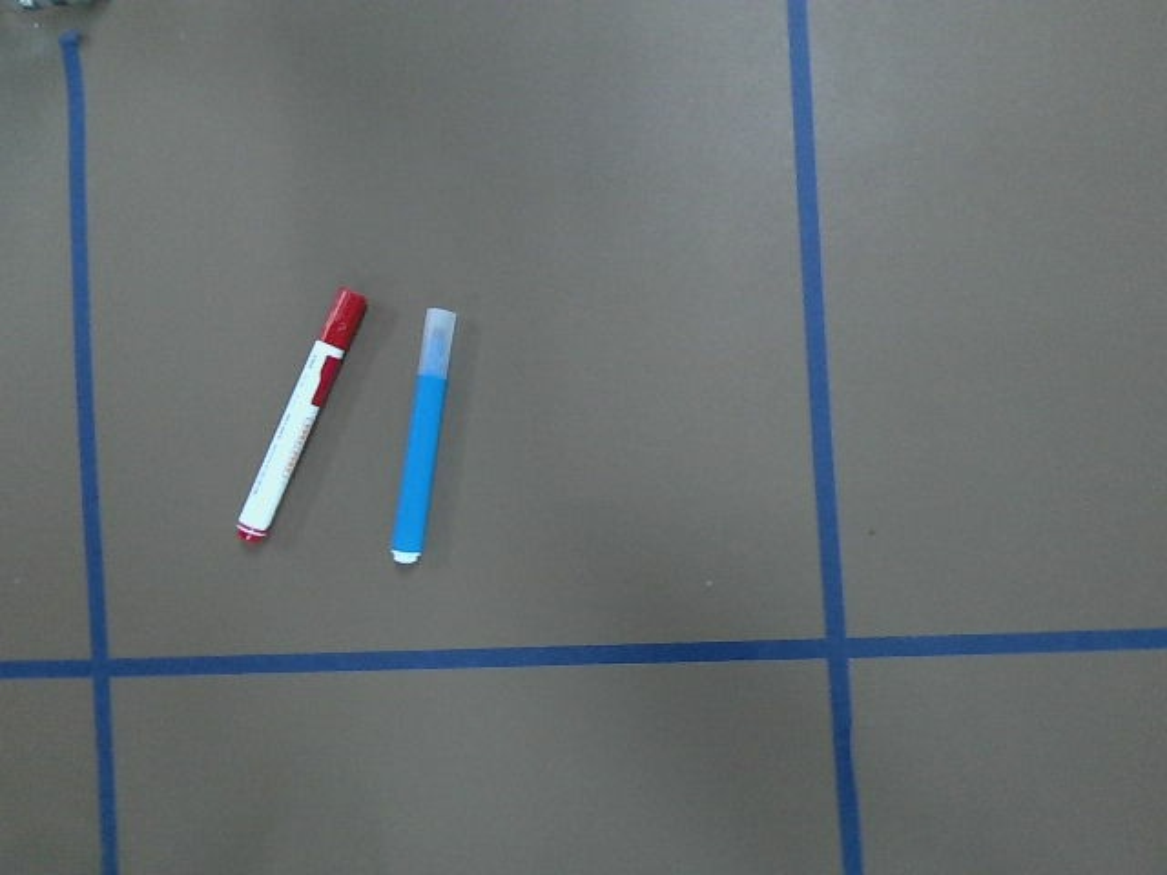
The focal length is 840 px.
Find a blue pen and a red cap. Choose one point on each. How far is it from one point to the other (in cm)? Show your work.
Blue pen: pixel (407, 545), depth ≈ 43.2 cm
Red cap: pixel (347, 314), depth ≈ 44.1 cm
Offset in the image plane ≈ 12.5 cm
Depth offset = 44.1 − 43.2 = 0.9 cm
Distance = √(offset in the image plane² + depth offset²) = √(12.5² + 0.9²) = 12.5 cm
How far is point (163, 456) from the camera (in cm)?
46.1
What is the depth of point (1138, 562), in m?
0.40
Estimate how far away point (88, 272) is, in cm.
47.0
